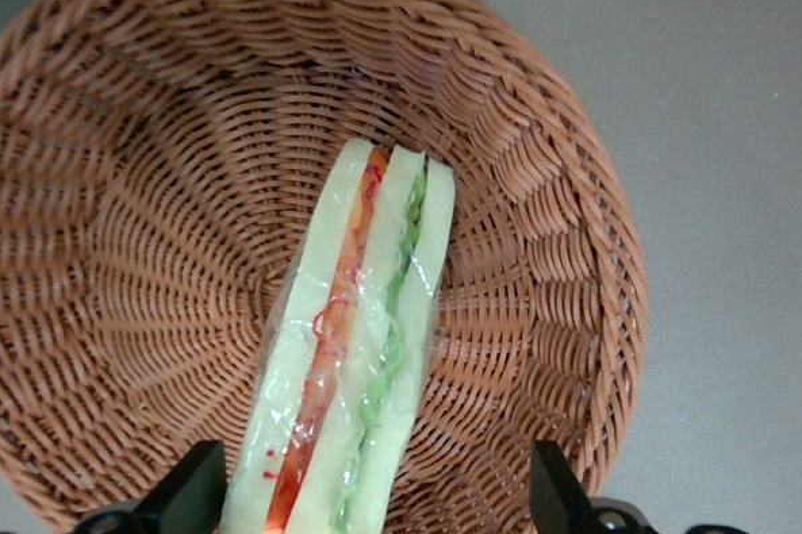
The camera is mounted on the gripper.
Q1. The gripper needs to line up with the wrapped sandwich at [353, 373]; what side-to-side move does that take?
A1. Looks like 12 mm to the left.

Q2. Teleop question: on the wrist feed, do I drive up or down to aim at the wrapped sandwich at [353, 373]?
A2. The answer is up.

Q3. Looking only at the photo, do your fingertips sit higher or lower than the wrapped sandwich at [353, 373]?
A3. The fingertips are lower in the photo.

